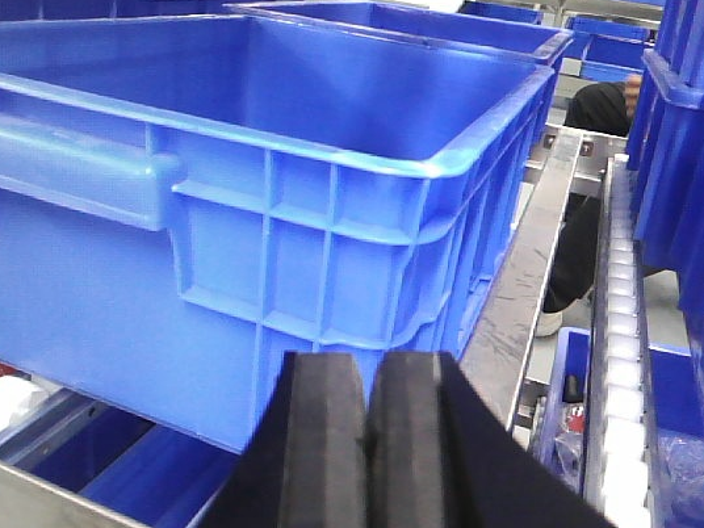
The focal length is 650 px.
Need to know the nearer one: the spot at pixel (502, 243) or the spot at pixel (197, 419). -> spot at pixel (197, 419)
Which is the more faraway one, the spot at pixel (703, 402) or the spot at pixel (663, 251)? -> spot at pixel (663, 251)
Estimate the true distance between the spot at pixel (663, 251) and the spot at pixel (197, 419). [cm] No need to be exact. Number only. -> 51
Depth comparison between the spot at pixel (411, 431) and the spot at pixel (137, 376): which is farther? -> spot at pixel (137, 376)
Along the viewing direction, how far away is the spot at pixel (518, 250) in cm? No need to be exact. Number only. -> 57
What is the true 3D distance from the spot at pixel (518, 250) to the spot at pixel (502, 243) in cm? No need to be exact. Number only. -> 2
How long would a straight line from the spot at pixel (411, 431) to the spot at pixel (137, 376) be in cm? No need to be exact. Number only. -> 25
